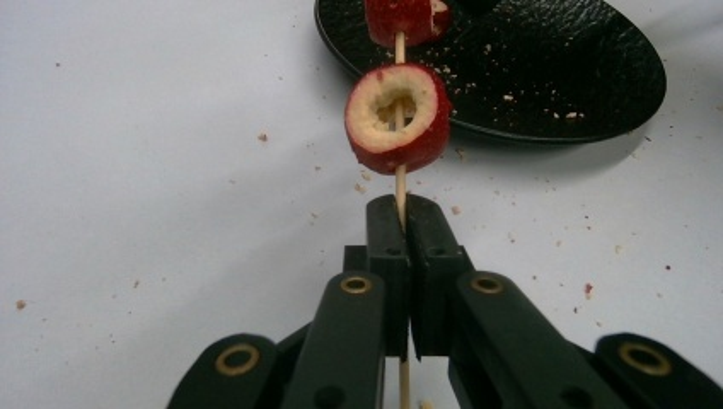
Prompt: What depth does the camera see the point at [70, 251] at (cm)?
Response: It's 13.5 centimetres away.

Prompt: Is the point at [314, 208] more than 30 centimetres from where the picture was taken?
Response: no

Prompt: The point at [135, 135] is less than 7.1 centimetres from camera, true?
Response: no

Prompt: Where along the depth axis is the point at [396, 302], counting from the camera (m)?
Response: It's roughly 0.077 metres from the lens.

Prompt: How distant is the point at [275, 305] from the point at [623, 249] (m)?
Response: About 0.150 metres.

